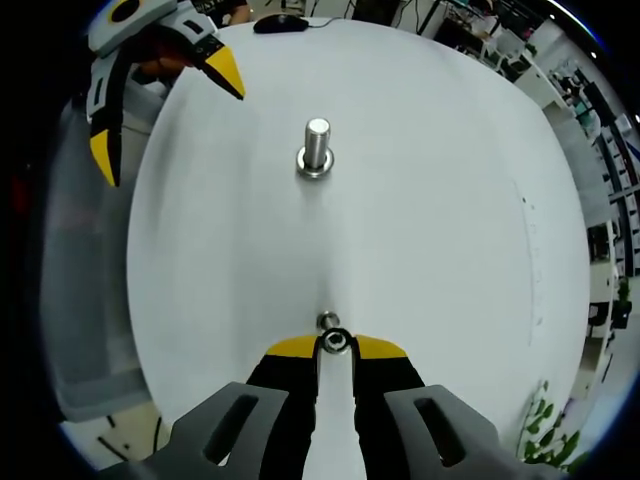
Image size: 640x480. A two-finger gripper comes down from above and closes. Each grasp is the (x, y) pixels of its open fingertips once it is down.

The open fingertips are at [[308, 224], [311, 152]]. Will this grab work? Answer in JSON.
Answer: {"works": false, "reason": "finger_hits_object"}

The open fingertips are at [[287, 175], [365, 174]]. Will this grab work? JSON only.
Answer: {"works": false, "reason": "misses"}

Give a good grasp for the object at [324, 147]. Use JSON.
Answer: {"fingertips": [[292, 147], [340, 152]]}

